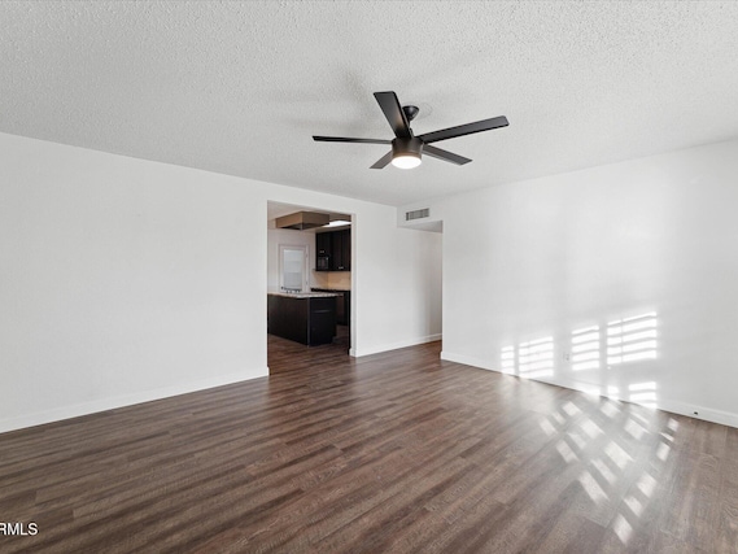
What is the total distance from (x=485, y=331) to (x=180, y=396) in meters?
4.01

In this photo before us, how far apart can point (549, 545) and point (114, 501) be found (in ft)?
7.93

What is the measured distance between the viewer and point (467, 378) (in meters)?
4.45

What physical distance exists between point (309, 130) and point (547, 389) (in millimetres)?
3875

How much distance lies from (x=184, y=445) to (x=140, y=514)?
2.60 feet

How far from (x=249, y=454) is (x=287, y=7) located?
280cm

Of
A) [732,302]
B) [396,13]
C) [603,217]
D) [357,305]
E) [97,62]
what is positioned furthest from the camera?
[357,305]

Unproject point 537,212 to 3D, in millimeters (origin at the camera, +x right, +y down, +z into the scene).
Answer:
(2164, -837, 4407)

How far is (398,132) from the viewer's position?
239 cm

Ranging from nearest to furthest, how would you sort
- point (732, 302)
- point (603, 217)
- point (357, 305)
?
point (732, 302), point (603, 217), point (357, 305)

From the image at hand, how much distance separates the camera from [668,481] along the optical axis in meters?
2.23

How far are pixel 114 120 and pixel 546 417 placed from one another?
179 inches

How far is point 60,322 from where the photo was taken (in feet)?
10.1

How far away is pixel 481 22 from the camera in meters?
1.68

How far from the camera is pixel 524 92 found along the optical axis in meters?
2.33

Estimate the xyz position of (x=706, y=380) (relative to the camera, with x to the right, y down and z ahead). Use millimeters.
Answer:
(3179, 979, 3274)

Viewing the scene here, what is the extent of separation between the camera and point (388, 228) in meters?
6.07

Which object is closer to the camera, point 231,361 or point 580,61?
point 580,61

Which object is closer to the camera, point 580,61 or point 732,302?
point 580,61

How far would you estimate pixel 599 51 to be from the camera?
1.91 m

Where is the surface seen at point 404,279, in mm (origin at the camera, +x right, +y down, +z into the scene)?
(641, 47, 6305)

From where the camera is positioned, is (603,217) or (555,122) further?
(603,217)

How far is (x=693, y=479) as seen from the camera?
2.27 meters
